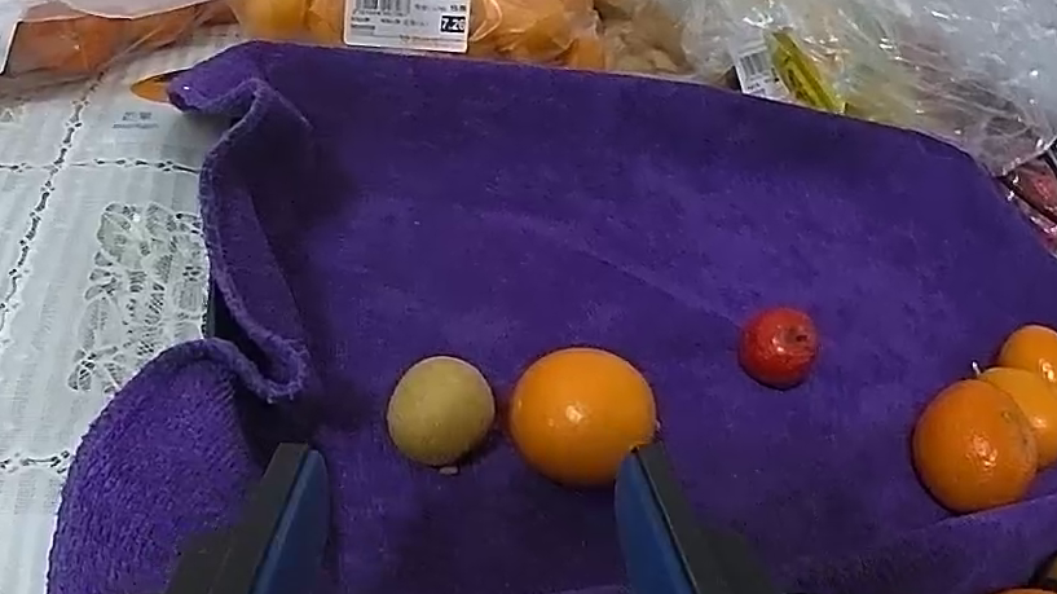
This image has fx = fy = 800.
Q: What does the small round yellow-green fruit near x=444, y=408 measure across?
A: 0.025 m
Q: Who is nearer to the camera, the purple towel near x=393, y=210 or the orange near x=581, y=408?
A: The orange
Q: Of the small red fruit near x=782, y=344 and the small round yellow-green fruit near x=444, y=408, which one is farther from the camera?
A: The small red fruit
